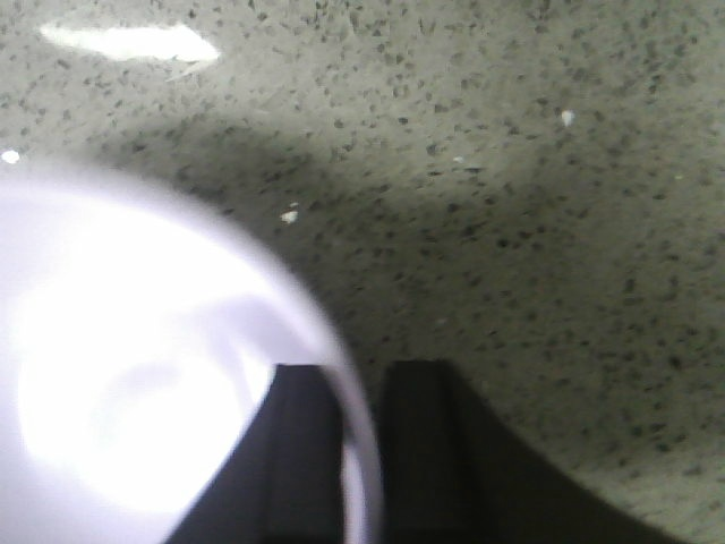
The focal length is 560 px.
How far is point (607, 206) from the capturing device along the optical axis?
0.435 ft

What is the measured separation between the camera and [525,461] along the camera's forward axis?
80 millimetres

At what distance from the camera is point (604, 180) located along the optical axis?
0.132m

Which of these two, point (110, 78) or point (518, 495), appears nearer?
point (518, 495)

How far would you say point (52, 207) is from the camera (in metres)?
0.132

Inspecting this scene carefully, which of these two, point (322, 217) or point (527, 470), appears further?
point (322, 217)

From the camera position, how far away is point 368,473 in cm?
8.7

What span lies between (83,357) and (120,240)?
0.038 m

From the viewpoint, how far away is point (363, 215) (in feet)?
0.462

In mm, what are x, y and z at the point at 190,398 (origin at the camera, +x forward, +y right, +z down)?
(155, -48, 40)

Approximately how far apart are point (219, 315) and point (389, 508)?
8.8 centimetres

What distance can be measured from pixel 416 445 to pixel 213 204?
86mm

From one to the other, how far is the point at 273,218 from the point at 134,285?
0.138 ft

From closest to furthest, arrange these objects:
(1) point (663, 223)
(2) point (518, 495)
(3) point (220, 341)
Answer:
(2) point (518, 495) < (1) point (663, 223) < (3) point (220, 341)

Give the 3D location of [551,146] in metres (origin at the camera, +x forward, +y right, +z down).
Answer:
(0.134, 0.044, -0.025)

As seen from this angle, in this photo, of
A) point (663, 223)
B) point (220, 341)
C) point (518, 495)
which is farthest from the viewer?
point (220, 341)

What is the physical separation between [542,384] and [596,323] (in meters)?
0.020

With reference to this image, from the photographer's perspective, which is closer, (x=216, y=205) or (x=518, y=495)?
(x=518, y=495)

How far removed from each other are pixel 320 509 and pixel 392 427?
24 millimetres

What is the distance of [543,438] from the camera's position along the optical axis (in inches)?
5.43

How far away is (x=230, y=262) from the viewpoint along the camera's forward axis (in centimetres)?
14.1

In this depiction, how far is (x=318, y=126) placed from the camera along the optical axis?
0.141m

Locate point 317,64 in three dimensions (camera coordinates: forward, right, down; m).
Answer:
(0.141, -0.012, -0.047)
